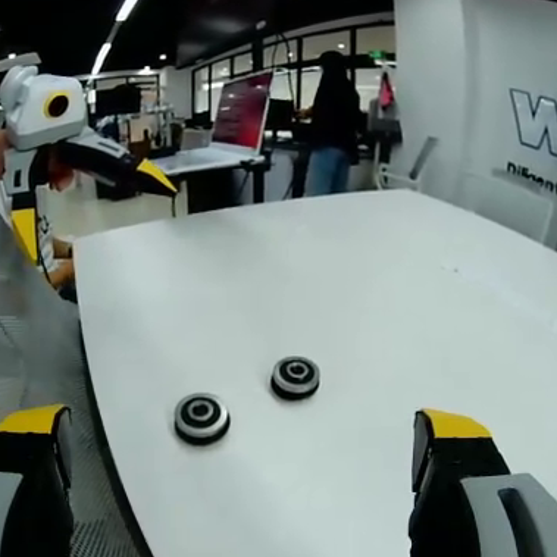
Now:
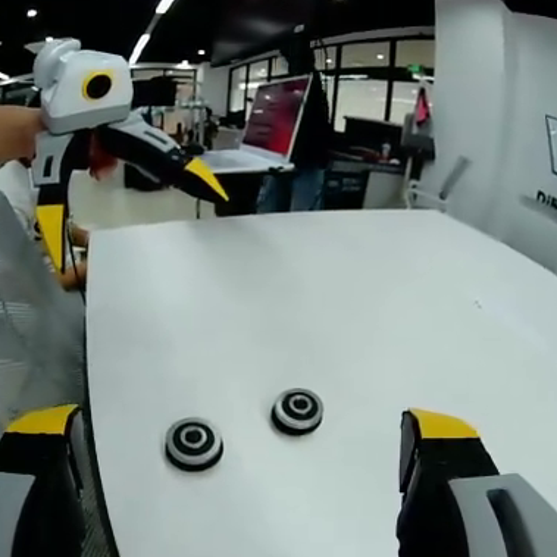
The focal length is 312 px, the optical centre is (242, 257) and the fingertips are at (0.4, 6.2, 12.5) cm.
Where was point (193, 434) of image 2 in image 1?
[200, 408]
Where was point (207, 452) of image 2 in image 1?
[214, 424]
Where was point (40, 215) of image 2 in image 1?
[15, 219]
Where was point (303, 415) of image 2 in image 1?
[301, 379]
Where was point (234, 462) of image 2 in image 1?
[240, 432]
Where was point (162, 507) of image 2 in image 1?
[176, 482]
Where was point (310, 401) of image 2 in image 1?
[307, 367]
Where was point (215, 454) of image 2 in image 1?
[222, 426]
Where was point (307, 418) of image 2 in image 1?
[305, 382]
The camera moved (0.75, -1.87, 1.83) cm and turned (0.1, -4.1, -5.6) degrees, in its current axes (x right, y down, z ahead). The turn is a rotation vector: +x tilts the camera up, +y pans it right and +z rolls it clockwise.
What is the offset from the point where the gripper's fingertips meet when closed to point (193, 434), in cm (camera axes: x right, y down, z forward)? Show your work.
Match in image 1: (200, 408)
Lens distortion: too large to triangulate
Depth: about 20.8 cm
Right of the camera: about -3.7 cm
Down from the camera: about 13.4 cm
From the fingertips = (right, down, depth) - fingertips = (-3.7, 13.4, 20.8) - (0.4, 6.2, 12.5) = (-4.1, 7.2, 8.3) cm
Between the fingers? no
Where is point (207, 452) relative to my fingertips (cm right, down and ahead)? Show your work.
Match in image 1: (214, 424)
Lens distortion: too large to triangulate
Depth: about 19.7 cm
Right of the camera: about -2.6 cm
Down from the camera: about 14.3 cm
From the fingertips = (right, down, depth) - fingertips = (-2.6, 14.3, 19.7) - (0.4, 6.2, 12.5) = (-3.0, 8.1, 7.2) cm
Between the fingers? no
